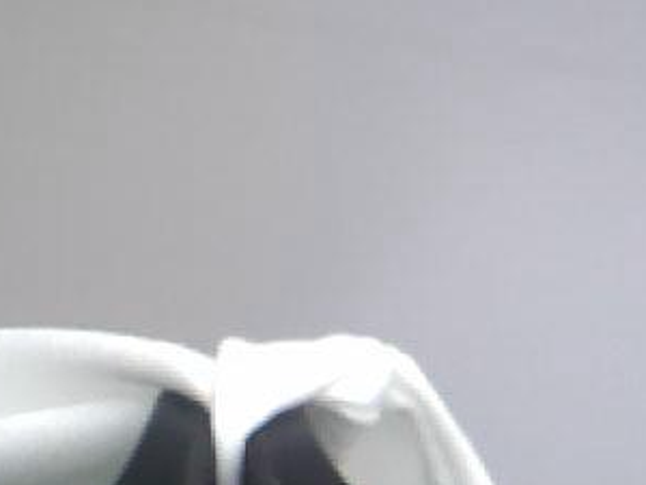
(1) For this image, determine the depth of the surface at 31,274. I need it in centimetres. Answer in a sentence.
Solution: The surface at 31,274 has a depth from the camera of 60.7 cm.
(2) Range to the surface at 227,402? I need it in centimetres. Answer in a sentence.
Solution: In camera coordinates, the surface at 227,402 has a depth of 11.2 cm.
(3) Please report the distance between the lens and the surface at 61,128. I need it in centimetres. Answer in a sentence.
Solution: The surface at 61,128 sits 70.7 cm from the camera.
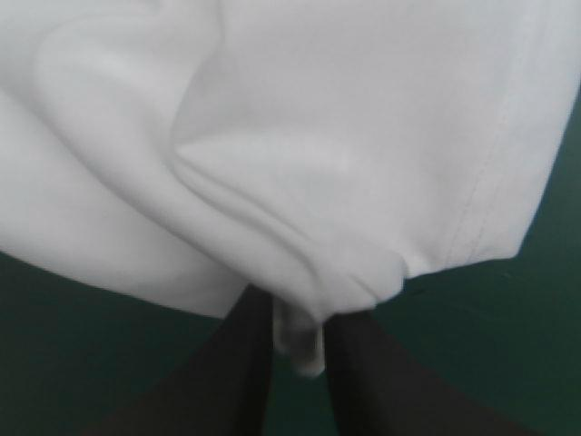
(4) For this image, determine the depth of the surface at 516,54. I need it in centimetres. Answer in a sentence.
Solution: The surface at 516,54 has a depth from the camera of 10.8 cm.
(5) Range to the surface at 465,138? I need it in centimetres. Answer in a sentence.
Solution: In camera coordinates, the surface at 465,138 has a depth of 11.4 cm.
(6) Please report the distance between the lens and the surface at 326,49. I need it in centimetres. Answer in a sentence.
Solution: The surface at 326,49 sits 11.0 cm from the camera.
